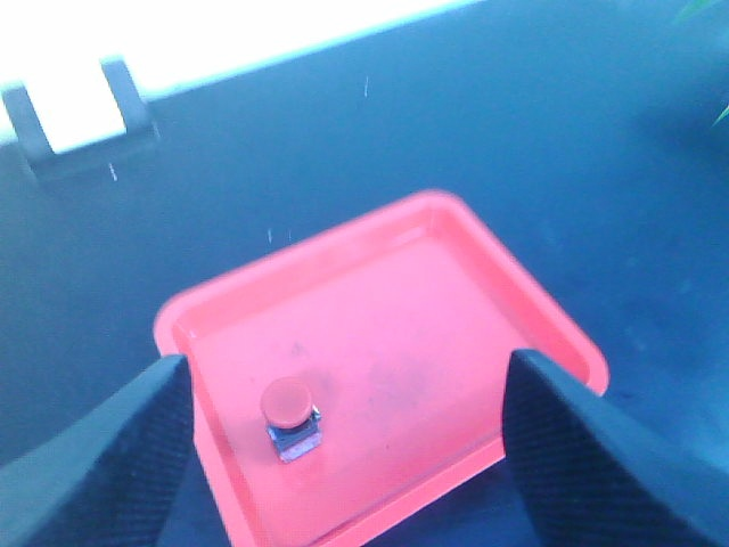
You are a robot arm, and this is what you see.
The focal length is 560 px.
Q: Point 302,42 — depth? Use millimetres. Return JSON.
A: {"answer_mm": 835}
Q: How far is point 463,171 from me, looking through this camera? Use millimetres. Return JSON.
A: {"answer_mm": 677}
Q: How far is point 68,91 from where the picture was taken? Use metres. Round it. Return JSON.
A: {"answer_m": 0.68}
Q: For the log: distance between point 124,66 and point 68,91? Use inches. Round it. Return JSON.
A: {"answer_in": 3}
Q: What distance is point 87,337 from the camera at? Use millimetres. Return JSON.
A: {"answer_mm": 532}
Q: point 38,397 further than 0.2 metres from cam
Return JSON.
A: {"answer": true}
